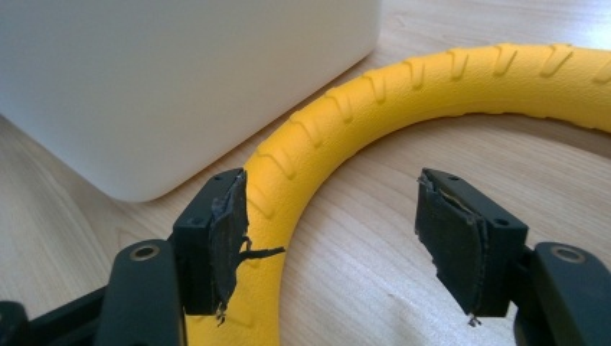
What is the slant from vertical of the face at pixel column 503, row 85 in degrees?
23°
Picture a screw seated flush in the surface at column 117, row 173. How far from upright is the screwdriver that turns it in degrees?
90°
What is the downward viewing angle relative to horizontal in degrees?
51°
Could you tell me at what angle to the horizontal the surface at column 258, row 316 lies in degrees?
55°
